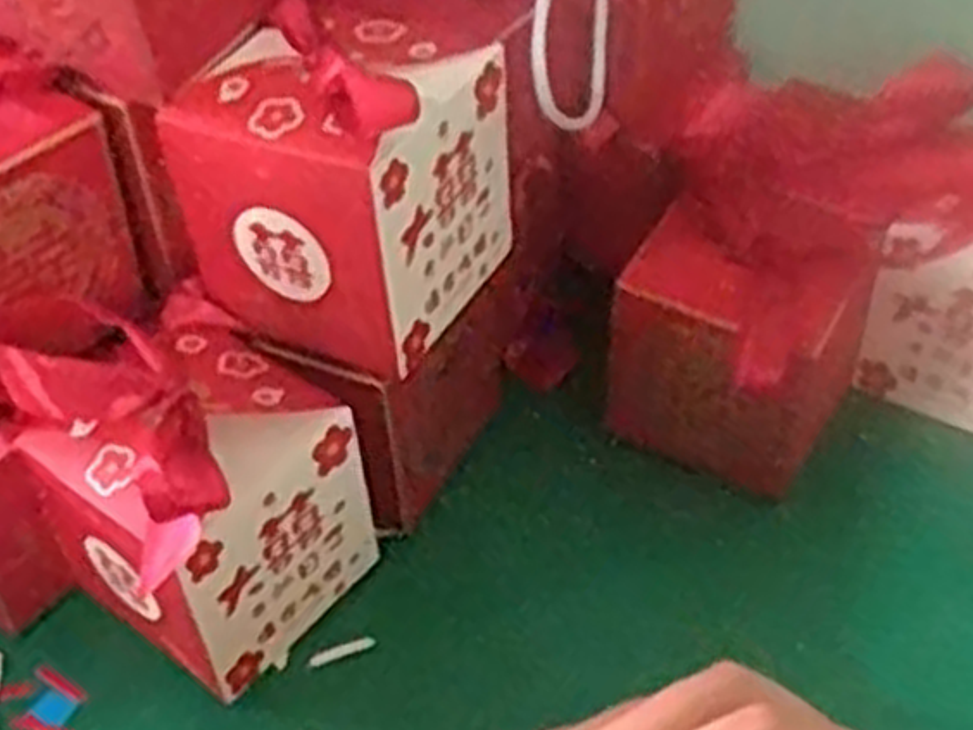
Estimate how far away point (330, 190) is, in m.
0.403
